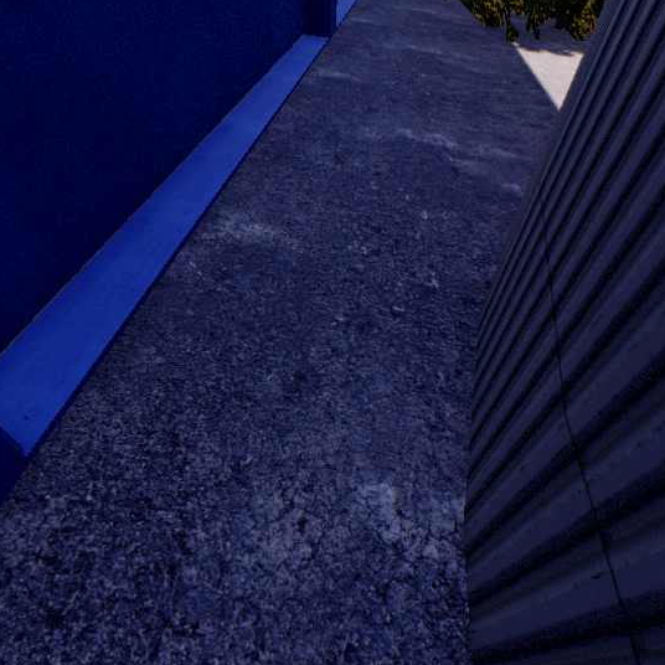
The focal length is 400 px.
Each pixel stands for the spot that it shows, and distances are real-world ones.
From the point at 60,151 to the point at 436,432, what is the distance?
9.07 feet

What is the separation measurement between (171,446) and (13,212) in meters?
1.54

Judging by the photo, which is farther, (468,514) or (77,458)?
(77,458)

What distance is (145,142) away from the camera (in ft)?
11.1

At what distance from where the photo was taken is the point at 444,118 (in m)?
5.53

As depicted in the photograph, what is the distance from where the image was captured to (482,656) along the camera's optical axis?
1.34m

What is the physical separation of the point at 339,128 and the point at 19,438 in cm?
460

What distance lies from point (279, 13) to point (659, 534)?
26.2ft

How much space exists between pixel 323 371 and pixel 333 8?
8.80 m

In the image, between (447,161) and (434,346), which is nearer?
(434,346)

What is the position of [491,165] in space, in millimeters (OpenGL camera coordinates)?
(1836, 1899, -4552)

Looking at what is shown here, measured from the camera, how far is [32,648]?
4.67ft

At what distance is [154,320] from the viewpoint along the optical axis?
2588 mm

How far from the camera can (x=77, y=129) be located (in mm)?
2651

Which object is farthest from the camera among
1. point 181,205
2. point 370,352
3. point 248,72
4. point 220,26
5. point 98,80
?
point 248,72

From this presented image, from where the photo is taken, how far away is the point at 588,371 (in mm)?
986

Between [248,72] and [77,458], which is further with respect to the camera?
[248,72]

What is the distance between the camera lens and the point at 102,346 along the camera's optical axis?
2360 mm

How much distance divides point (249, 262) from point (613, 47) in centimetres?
236

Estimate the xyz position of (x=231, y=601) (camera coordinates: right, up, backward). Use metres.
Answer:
(-0.40, -1.06, -1.54)

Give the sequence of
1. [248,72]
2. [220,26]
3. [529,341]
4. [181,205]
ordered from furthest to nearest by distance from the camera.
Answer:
[248,72] > [220,26] > [181,205] > [529,341]

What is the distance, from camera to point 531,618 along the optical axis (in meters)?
1.06

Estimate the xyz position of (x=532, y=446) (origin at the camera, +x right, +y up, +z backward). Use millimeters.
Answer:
(638, -362, -1213)
